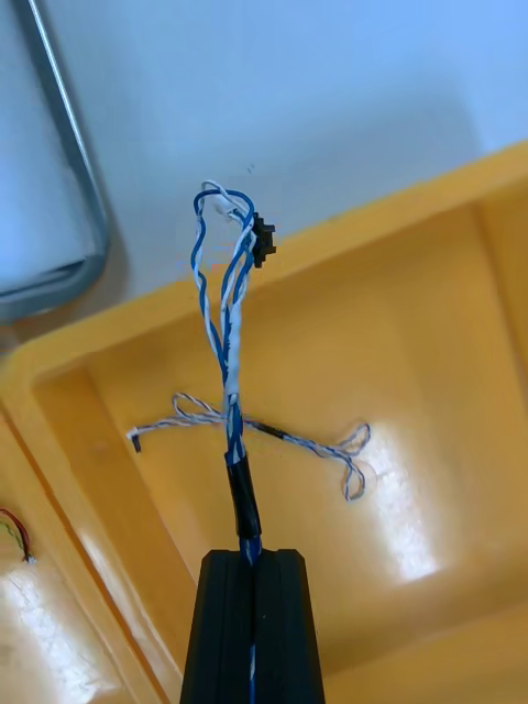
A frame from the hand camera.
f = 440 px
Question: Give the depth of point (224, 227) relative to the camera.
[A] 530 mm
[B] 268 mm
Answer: B

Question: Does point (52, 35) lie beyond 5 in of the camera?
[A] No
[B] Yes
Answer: B

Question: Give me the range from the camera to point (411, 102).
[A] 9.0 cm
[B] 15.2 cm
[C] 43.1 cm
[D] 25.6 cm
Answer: D

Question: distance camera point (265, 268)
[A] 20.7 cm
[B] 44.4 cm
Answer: A

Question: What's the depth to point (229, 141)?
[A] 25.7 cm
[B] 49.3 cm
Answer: A

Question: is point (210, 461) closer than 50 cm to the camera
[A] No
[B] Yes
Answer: B

